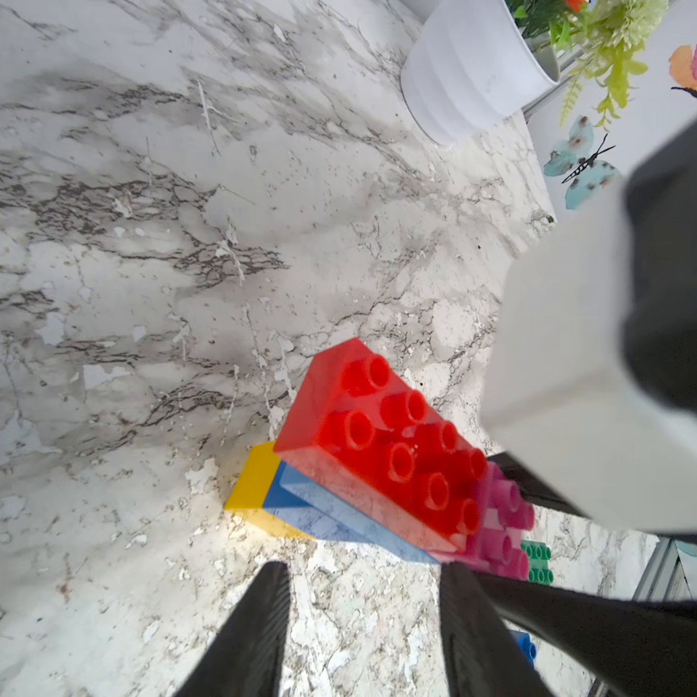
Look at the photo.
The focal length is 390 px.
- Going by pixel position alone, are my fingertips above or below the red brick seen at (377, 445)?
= below
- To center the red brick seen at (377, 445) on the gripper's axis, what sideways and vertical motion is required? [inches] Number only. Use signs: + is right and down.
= [0.2, -0.9]
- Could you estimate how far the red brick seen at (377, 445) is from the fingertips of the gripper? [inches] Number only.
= 1.2
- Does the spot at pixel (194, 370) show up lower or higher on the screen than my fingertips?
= higher
